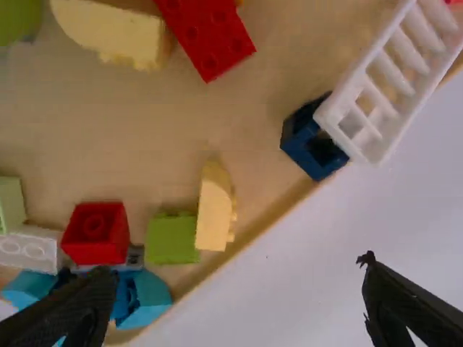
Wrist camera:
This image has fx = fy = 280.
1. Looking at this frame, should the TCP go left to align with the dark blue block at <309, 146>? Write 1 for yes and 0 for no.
0
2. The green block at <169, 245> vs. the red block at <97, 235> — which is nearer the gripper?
The green block.
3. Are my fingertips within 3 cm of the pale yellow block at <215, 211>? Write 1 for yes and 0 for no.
0
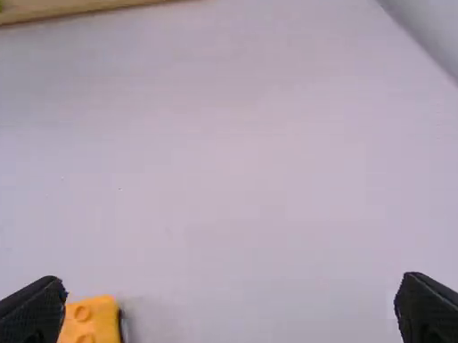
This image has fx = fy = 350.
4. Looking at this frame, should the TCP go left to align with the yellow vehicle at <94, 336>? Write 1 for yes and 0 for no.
1
